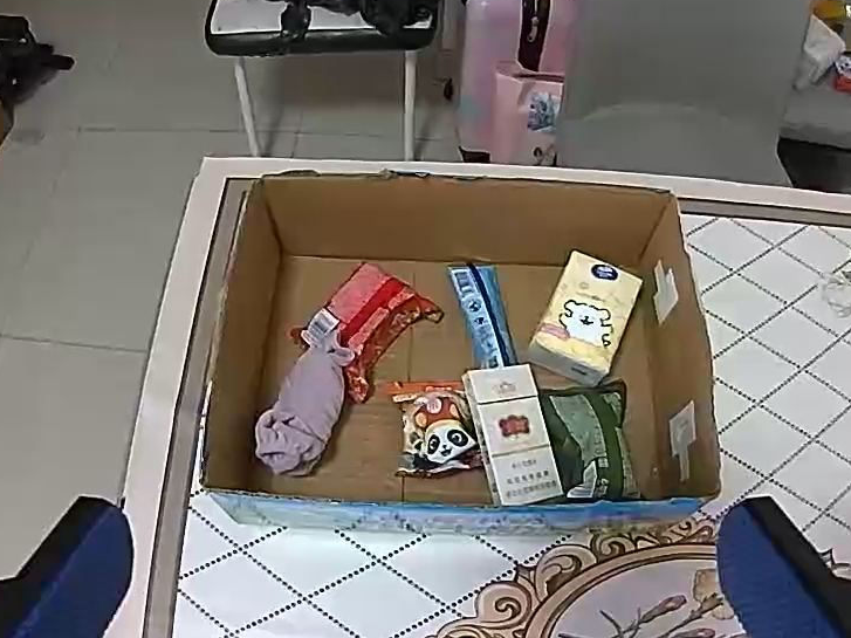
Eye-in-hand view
Query: If the photo is flipped horizontally, on which side of the yellow tissue pack near (587,316) would the red patterned pouch near (376,310) appear: right or left?
Result: Right.
Query: Spin the picture half a turn in its own plane. Which side of the lilac sock near (306,416) is the blue strip near (481,310) on then, left or right?
Result: Left.
